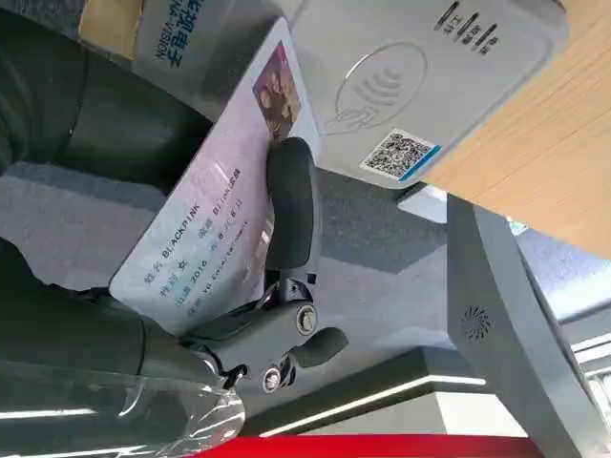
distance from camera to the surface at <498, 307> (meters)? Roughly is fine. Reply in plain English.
The depth of the surface at <498, 307> is 1.2 m.
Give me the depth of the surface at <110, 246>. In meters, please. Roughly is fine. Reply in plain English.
The depth of the surface at <110, 246> is 1.6 m.
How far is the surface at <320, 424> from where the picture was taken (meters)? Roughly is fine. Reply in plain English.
The z-distance from the camera to the surface at <320, 424> is 3.8 m.
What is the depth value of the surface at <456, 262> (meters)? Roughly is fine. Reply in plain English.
The surface at <456, 262> sits 1.3 m from the camera.
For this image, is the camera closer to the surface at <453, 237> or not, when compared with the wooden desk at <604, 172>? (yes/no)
no
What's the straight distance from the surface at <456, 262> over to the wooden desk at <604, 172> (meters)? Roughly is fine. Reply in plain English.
The segment joining the surface at <456, 262> and the wooden desk at <604, 172> has a length of 1.1 m.
